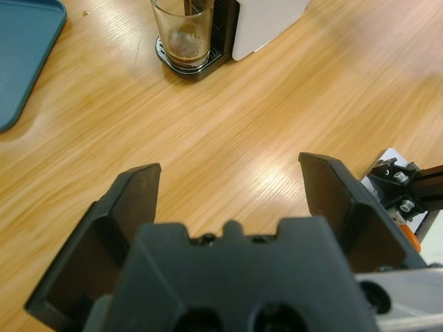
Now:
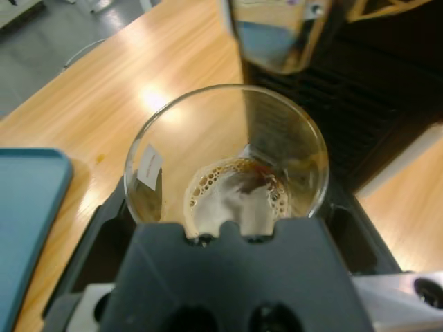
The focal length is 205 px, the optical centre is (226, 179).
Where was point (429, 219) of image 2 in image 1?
[262, 79]
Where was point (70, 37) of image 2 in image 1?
out of view
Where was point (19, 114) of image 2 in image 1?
out of view
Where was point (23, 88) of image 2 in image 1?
out of view
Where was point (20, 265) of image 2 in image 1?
[32, 65]
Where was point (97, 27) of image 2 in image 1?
out of view
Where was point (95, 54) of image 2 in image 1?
out of view
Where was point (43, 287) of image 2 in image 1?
[49, 78]
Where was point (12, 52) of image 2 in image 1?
out of view
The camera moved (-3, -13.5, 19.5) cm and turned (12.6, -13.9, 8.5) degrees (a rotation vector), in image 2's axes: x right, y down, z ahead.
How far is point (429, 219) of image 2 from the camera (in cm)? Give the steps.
Same point in image 1: (262, 79)
Lens distortion: too large to triangulate
Estimated depth: about 15.4 cm
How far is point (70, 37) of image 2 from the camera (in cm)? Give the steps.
Same point in image 1: out of view, so can't triangulate
Estimated depth: about 181.5 cm
